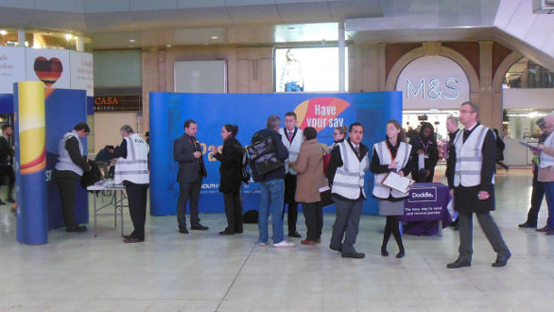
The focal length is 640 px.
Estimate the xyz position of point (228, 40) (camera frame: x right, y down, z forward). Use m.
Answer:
(-1.62, -3.86, 21.15)

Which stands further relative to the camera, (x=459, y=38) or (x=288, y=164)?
(x=459, y=38)

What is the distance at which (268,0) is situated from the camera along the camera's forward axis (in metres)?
16.4

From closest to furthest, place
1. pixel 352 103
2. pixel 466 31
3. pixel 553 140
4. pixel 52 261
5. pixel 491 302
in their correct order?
pixel 491 302 < pixel 52 261 < pixel 553 140 < pixel 352 103 < pixel 466 31

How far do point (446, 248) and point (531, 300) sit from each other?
253 centimetres

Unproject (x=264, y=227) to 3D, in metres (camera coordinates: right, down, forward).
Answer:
(-0.16, 0.92, 8.18)

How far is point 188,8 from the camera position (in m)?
16.8

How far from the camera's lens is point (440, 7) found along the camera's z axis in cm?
1702

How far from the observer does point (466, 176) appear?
22.1ft

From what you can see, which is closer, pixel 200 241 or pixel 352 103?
pixel 200 241

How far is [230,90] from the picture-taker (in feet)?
78.2

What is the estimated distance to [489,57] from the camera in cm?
2263

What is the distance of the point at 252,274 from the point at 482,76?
59.9ft

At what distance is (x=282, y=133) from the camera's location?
923cm

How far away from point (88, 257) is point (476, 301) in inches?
176

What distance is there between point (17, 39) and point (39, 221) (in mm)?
12121

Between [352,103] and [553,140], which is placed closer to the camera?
[553,140]

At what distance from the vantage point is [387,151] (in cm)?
730

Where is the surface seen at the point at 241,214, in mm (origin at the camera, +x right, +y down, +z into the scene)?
(-517, 846, 9264)

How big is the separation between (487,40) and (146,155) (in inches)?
641

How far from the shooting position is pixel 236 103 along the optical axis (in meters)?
11.2

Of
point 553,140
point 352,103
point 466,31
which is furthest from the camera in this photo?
point 466,31

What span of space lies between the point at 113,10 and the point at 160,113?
7366mm
